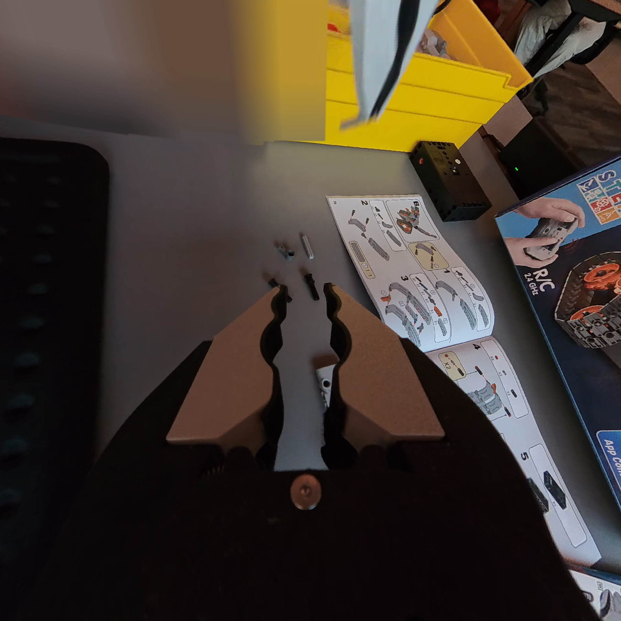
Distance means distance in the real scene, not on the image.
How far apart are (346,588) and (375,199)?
12.30 inches

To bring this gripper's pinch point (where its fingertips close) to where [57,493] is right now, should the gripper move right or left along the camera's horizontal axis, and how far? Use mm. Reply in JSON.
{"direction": "left", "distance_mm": 122}

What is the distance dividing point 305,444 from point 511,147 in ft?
1.622

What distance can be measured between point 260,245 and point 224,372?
0.171 m

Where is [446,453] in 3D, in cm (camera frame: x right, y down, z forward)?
(3.1, 3.3, 6.0)

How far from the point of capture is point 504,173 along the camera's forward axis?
39.5 cm

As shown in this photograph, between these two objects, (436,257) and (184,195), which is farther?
(436,257)

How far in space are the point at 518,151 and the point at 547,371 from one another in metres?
0.322

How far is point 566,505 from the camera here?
213 mm

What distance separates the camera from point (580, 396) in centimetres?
22.0

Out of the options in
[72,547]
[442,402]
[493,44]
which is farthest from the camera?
[493,44]

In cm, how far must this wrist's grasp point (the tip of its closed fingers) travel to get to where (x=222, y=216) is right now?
13.3

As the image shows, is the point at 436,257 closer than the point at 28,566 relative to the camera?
No

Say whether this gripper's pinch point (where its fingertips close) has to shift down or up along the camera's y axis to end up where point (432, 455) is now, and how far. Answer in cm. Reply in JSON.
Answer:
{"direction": "down", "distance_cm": 4.7}

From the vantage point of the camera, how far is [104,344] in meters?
0.172

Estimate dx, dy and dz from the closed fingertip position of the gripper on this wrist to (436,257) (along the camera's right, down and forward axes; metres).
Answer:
(0.133, -0.042, 0.120)

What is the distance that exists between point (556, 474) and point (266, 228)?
331 mm

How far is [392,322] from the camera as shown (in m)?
0.219

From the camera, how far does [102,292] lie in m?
0.181

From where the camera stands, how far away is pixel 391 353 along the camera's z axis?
0.089 m

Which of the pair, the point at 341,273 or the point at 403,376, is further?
the point at 341,273

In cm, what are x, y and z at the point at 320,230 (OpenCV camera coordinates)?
(1.0, -7.9, 25.8)

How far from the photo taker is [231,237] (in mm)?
228

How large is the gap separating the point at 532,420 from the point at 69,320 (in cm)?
36.5

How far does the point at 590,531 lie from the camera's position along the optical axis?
8.27 inches

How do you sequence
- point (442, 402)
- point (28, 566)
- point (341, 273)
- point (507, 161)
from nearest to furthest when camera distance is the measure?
point (442, 402) → point (28, 566) → point (341, 273) → point (507, 161)

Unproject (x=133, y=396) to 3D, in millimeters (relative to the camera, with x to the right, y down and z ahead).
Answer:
(-112, 55, 165)
